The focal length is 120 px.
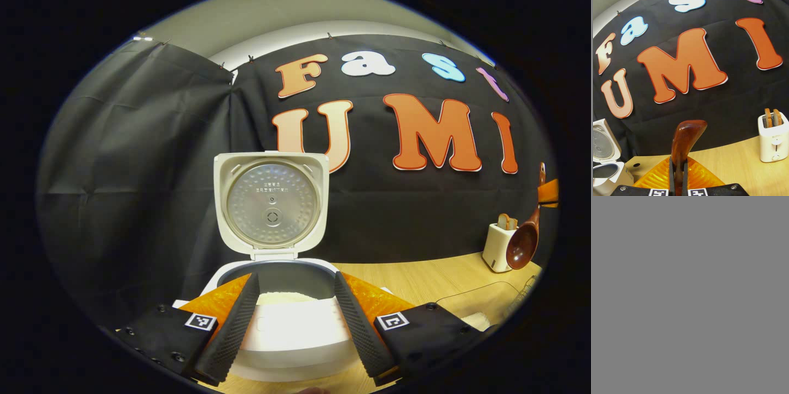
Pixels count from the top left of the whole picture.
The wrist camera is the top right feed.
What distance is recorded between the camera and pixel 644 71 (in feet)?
1.698

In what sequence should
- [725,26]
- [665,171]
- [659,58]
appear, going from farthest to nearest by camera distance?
1. [659,58]
2. [725,26]
3. [665,171]

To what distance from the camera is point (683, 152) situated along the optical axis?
10.6cm

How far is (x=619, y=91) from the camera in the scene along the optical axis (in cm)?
58.6

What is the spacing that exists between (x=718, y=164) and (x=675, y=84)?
1.509 ft

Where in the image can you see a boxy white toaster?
(774, 139)

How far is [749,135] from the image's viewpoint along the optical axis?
18.97 inches

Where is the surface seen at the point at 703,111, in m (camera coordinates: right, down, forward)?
(0.053, 0.065, 0.494)

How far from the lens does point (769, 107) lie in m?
0.423

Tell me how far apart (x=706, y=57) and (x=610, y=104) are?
2.108 feet

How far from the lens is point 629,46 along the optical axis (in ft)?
1.688

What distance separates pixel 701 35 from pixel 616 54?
0.489 metres

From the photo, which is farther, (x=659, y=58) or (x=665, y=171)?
(x=659, y=58)

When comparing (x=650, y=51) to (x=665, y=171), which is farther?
(x=650, y=51)

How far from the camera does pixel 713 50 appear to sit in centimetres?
42.6

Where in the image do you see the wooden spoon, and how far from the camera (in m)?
[684,143], 0.103 m

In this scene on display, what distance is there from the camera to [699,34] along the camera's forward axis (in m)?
0.421

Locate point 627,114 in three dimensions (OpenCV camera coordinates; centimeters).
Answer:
(-37.4, 11.0, 60.5)

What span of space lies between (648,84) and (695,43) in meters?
0.303
